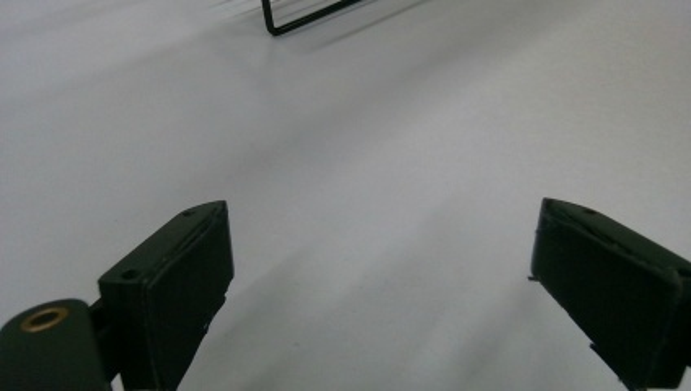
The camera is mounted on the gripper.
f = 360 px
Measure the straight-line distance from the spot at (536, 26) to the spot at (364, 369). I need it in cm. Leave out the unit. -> 22.6
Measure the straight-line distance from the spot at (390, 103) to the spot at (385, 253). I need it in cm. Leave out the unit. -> 8.1
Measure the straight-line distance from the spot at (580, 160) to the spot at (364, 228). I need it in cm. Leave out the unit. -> 10.6
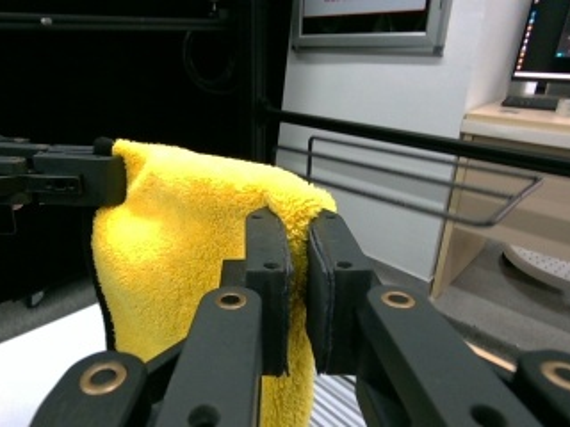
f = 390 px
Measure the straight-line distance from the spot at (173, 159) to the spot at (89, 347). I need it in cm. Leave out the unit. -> 39.7
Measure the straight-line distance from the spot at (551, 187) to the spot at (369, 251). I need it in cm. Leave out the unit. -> 70.5
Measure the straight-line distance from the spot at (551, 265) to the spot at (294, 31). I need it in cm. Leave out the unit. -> 142.4
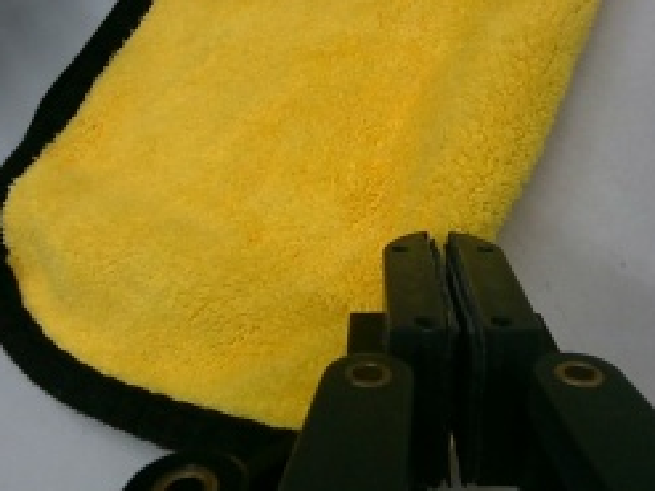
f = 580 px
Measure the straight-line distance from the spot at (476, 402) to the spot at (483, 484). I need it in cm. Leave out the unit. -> 1.2
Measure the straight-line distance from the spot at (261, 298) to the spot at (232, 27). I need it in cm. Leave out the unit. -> 10.2
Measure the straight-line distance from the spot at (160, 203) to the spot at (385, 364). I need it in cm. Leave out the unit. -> 10.9
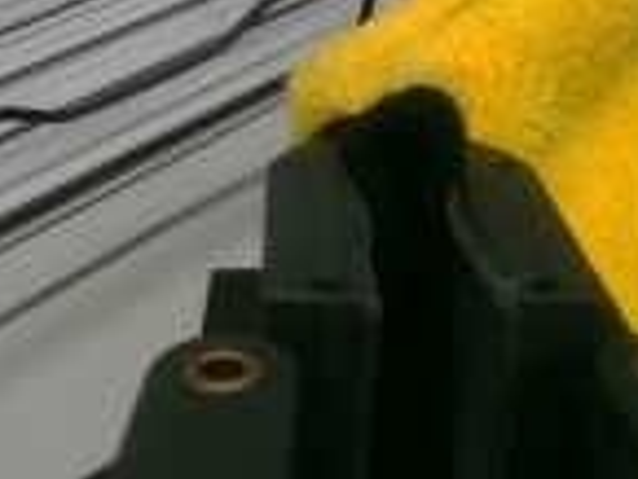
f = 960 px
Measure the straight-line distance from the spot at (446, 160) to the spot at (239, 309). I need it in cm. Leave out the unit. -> 2.6
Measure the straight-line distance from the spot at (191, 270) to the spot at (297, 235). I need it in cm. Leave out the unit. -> 16.9
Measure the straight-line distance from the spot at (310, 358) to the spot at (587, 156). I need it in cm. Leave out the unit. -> 6.5
